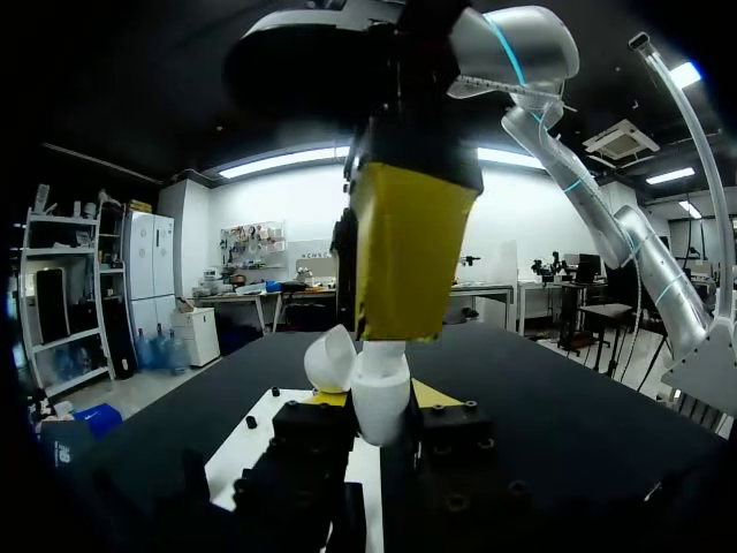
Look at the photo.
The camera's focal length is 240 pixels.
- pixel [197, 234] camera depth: 2.8 m
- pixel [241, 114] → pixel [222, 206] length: 1.5 m
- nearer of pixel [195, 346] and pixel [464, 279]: pixel [195, 346]
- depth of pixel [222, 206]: 3.1 m
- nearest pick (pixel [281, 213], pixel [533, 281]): pixel [533, 281]
